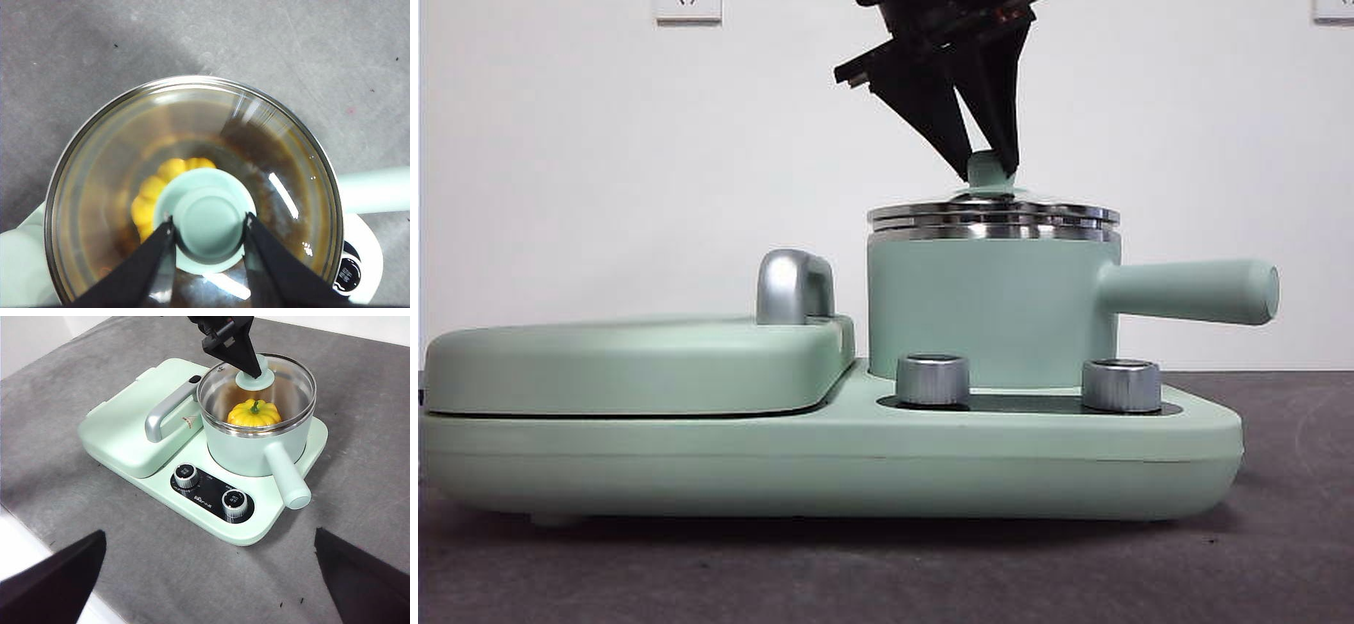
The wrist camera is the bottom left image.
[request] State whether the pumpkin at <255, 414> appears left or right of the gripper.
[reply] Right.
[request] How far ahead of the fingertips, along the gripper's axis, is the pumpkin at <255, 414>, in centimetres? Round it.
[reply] 32 cm.
